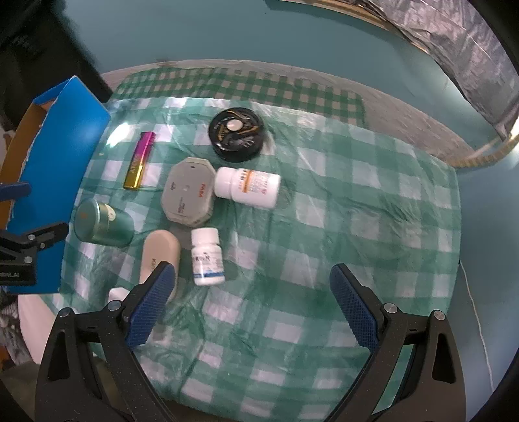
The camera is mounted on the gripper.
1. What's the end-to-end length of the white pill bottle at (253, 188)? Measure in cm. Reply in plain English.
Probably 5.7 centimeters.
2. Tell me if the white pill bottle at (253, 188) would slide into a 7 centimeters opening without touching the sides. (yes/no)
yes
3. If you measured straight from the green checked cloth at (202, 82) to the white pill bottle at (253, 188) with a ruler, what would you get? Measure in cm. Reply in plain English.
70.2 centimeters
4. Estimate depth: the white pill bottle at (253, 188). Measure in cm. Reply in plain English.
Approximately 17.0 centimeters.
